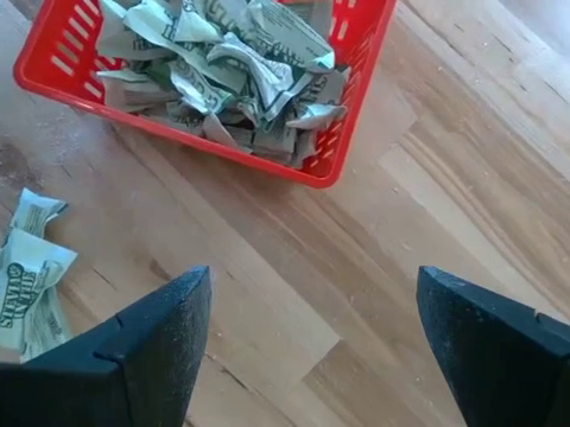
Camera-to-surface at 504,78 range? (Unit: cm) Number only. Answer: 24.4
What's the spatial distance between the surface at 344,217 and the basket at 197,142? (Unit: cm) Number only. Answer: 9.9
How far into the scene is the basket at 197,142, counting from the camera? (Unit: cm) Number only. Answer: 17.2
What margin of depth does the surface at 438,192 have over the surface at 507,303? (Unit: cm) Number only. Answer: 15.1
